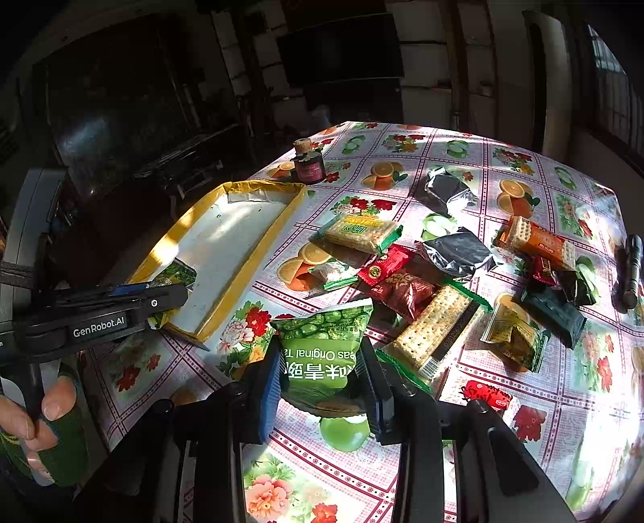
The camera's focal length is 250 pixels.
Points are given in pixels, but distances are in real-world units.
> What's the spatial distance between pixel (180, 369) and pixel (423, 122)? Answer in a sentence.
Going straight from pixel (180, 369) to pixel (423, 122) covers 100 inches.
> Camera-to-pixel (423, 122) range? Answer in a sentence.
From the look of it, pixel (423, 122) is 73 inches from the camera.
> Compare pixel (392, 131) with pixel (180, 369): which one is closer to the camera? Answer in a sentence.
From the camera's viewpoint, the closer of pixel (392, 131) and pixel (180, 369) is pixel (180, 369).
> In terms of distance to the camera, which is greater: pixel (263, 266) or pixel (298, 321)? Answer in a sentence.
Checking pixel (263, 266) against pixel (298, 321), the farther from the camera turns out to be pixel (263, 266).
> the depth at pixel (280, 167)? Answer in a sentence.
The range from the camera to pixel (280, 167) is 22 inches.
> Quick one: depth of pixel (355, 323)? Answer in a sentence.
Pixel (355, 323) is at a depth of 5 inches.
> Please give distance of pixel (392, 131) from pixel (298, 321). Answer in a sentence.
In the real scene, pixel (392, 131) and pixel (298, 321) are separated by 22 inches, point to point.
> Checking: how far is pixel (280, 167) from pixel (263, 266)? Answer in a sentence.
As the crow flies, pixel (280, 167) to pixel (263, 266) is 14 inches.
